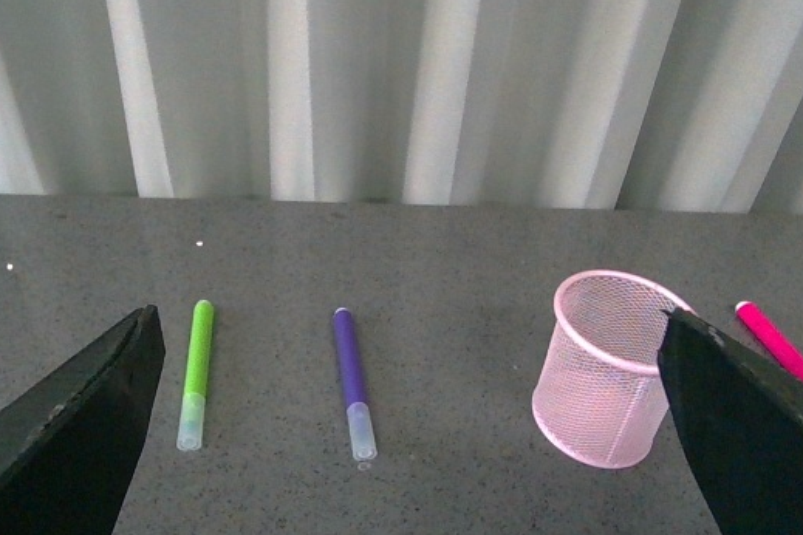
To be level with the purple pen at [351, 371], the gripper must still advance 25.0 cm.
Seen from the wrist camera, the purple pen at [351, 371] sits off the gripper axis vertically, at 26.0 cm down.
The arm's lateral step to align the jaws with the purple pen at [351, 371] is 0.7 cm left.
